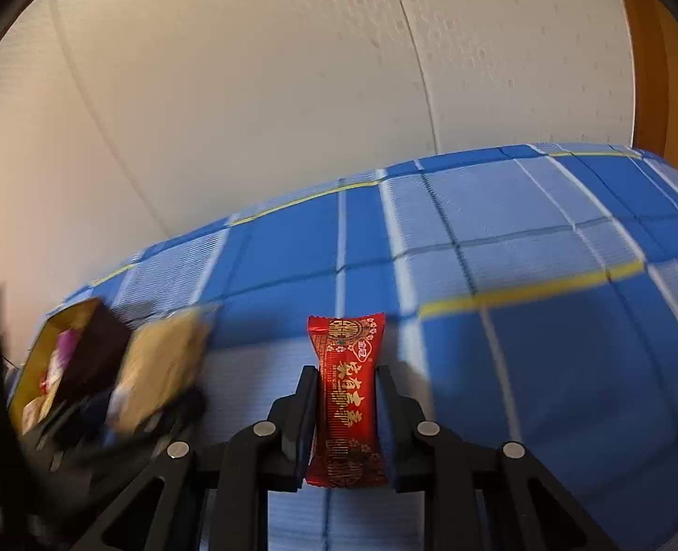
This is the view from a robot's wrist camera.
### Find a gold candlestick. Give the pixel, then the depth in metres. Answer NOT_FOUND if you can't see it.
NOT_FOUND

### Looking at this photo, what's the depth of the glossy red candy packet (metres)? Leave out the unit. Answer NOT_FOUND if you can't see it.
0.100

